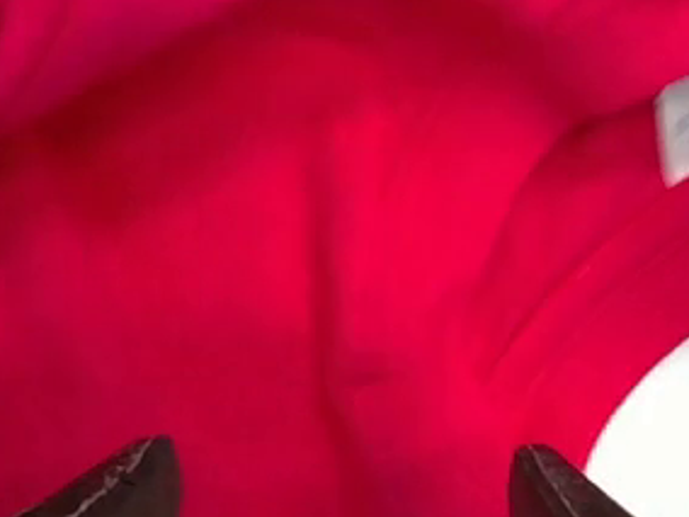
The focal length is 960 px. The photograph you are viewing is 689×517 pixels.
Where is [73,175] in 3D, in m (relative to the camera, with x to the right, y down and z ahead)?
(-0.048, -0.015, 0.175)

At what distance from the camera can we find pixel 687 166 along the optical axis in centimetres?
19.7

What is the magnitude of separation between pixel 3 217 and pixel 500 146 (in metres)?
0.09

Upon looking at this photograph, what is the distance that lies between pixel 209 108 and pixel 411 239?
4.5 cm

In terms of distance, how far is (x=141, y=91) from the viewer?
0.17 meters

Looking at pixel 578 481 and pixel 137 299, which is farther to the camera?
pixel 137 299

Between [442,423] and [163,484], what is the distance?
67 mm

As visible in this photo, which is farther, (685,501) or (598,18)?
(685,501)

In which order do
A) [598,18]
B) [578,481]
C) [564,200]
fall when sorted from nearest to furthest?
[578,481]
[598,18]
[564,200]

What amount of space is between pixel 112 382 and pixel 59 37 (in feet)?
0.21

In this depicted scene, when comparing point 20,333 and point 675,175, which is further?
point 675,175

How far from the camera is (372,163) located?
7.19 inches

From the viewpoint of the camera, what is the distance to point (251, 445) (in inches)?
7.14

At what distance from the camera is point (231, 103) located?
178mm

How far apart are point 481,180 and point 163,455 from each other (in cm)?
8.4

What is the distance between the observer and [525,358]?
0.627ft

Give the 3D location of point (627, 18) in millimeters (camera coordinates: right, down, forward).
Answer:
(49, -41, 168)

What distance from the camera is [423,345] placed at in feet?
0.61

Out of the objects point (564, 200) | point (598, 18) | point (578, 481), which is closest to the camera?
point (578, 481)

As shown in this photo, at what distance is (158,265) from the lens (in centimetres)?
17.8

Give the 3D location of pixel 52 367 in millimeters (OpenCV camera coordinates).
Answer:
(-54, 20, 175)

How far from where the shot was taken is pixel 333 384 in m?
0.18
